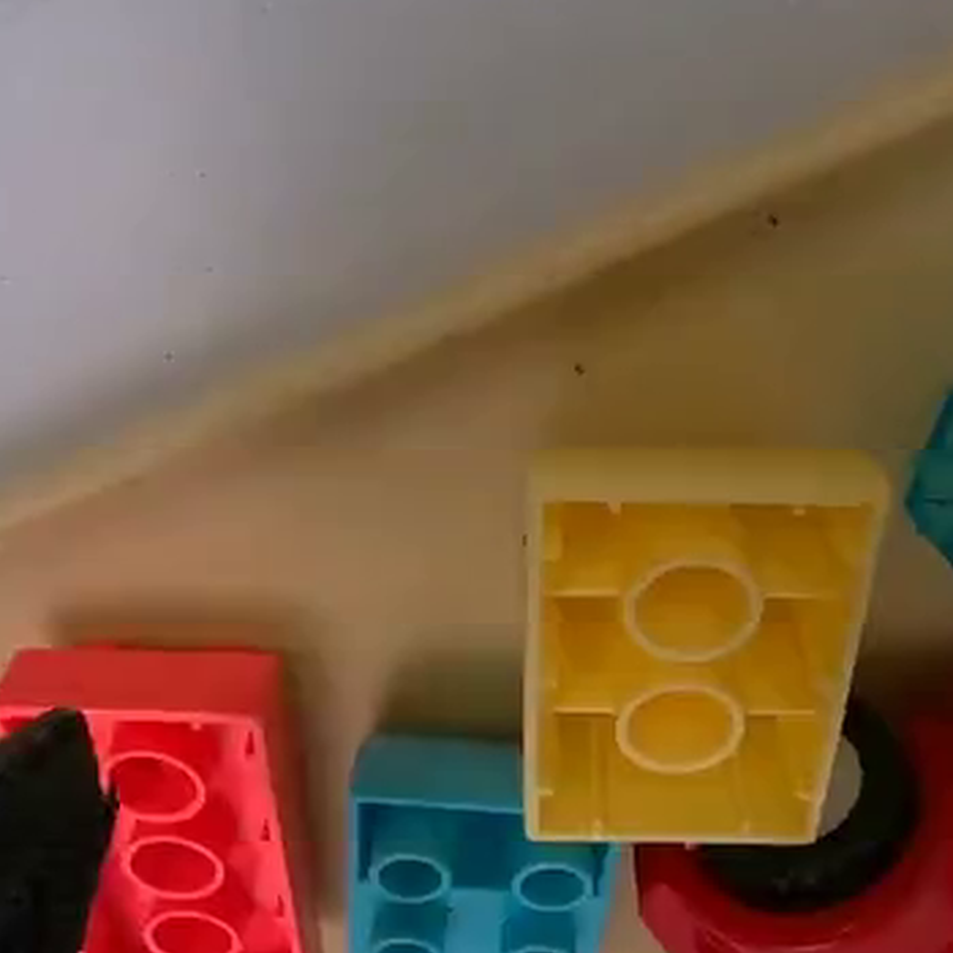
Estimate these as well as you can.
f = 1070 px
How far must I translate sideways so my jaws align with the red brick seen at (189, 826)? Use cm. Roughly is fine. left: 5 cm
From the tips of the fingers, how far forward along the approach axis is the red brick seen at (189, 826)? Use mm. 26 mm
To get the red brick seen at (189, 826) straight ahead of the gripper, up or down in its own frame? down
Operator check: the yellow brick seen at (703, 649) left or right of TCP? right
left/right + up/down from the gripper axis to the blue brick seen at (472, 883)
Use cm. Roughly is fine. left: 1 cm / down: 4 cm
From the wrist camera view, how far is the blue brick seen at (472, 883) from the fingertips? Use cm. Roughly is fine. 4 cm
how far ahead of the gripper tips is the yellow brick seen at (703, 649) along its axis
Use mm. 13 mm
